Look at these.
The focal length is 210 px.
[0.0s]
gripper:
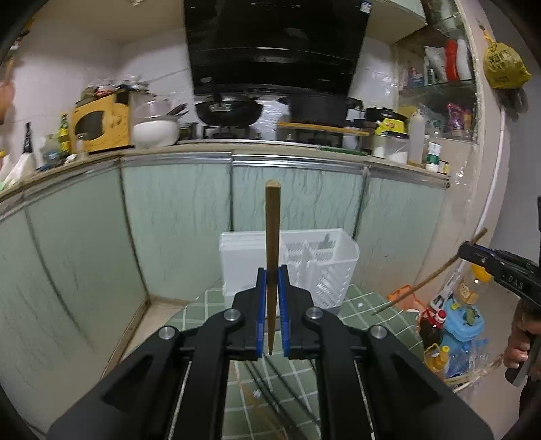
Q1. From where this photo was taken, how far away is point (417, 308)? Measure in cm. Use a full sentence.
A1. The distance between the camera and point (417, 308) comes out to 66.4 cm.

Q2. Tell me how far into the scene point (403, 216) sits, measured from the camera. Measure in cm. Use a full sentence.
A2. Relative to the camera, point (403, 216) sits at a depth of 69.3 cm.

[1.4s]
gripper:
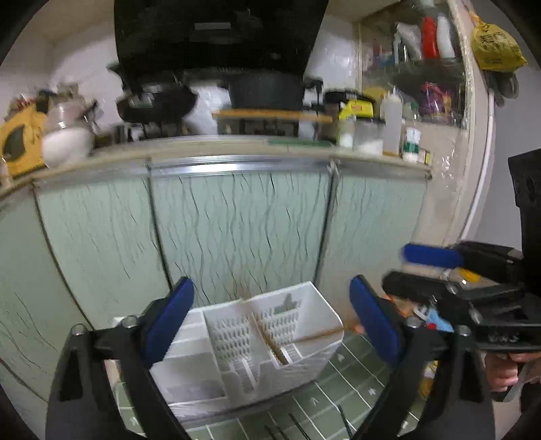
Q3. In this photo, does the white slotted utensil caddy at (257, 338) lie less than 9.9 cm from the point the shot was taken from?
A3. No.

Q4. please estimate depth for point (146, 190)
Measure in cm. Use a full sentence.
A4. The scene depth at point (146, 190) is 42.1 cm.

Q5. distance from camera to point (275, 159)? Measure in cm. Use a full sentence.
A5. From the lens, point (275, 159) is about 46.3 cm away.

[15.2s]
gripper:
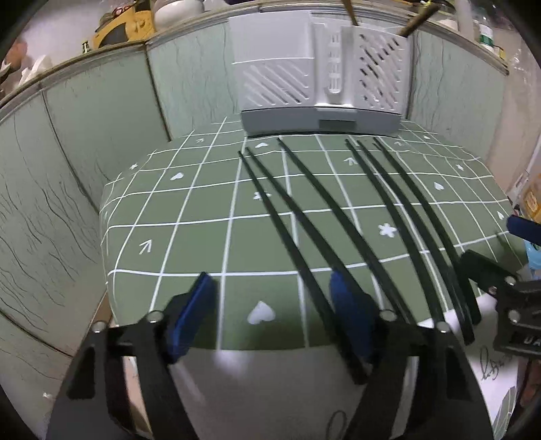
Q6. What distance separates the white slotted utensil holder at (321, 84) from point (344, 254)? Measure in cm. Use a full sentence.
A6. In the real scene, the white slotted utensil holder at (321, 84) and point (344, 254) are separated by 22.2 cm, point to point.

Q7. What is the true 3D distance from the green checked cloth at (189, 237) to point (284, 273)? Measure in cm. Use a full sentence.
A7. The distance from the green checked cloth at (189, 237) to point (284, 273) is 7.9 cm.

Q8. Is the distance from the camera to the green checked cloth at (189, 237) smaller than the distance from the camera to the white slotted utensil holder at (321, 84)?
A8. Yes.

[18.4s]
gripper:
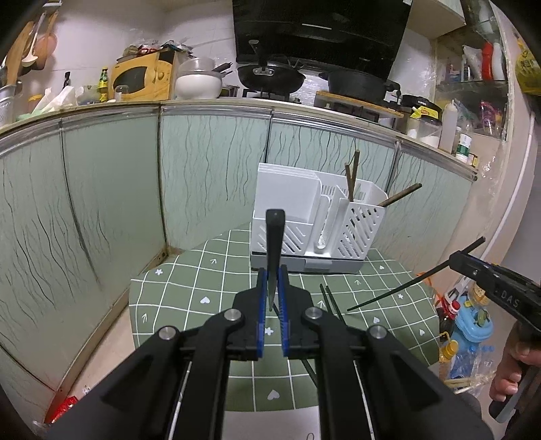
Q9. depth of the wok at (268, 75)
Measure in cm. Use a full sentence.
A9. The distance between the camera and the wok at (268, 75) comes out to 70.1 cm.

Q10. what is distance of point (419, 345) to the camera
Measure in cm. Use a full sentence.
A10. The distance between the camera and point (419, 345) comes out to 25.2 cm.

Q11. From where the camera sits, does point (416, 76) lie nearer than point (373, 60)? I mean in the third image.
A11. No.

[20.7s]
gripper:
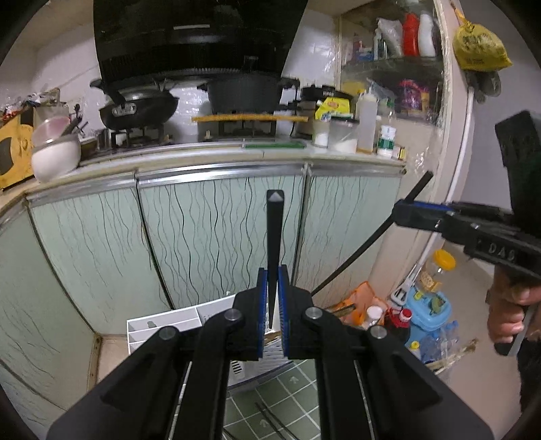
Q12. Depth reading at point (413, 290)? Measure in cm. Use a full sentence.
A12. From where the picture was taken, point (413, 290) is about 75.7 cm away.

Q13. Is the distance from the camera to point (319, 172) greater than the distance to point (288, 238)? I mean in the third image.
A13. Yes.

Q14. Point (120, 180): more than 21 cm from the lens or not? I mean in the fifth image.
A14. Yes.

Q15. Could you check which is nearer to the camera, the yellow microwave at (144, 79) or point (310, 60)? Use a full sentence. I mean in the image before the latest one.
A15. Comparing the yellow microwave at (144, 79) and point (310, 60), the smaller distance from the camera belongs to the yellow microwave at (144, 79).

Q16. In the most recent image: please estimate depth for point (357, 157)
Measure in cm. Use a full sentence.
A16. Point (357, 157) has a depth from the camera of 58.2 cm.

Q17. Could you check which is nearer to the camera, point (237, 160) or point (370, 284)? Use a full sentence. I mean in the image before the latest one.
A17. Point (237, 160) and point (370, 284) differ in depth, and the closer of them is point (370, 284).

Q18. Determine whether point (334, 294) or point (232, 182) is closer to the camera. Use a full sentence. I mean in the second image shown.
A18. Of point (334, 294) and point (232, 182), the lower depth value goes to point (232, 182).

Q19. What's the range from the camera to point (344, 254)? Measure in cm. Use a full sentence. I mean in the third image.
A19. The image puts point (344, 254) at a depth of 13.2 cm.

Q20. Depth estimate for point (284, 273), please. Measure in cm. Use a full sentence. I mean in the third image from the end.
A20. In camera coordinates, point (284, 273) has a depth of 12.8 cm.

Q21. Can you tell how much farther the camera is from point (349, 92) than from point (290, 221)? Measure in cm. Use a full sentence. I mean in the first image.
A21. The depth of point (349, 92) exceeds that of point (290, 221) by 29.6 cm.

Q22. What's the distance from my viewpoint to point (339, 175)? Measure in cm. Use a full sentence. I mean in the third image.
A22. In camera coordinates, point (339, 175) has a depth of 19.1 cm.

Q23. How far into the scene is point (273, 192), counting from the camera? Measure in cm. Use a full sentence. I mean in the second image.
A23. The distance from the camera to point (273, 192) is 49.6 cm.

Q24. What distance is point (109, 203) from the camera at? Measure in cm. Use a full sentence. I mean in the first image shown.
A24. The range from the camera to point (109, 203) is 59.4 cm.

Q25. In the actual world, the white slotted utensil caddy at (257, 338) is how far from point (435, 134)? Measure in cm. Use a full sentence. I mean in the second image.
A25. The vector from the white slotted utensil caddy at (257, 338) to point (435, 134) has a length of 83.0 cm.

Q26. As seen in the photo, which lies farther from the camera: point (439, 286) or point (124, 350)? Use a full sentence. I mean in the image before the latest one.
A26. Comparing point (439, 286) with point (124, 350), the object at greater depth is point (439, 286).

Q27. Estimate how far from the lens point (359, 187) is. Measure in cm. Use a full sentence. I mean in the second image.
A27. The depth of point (359, 187) is 52.7 cm.

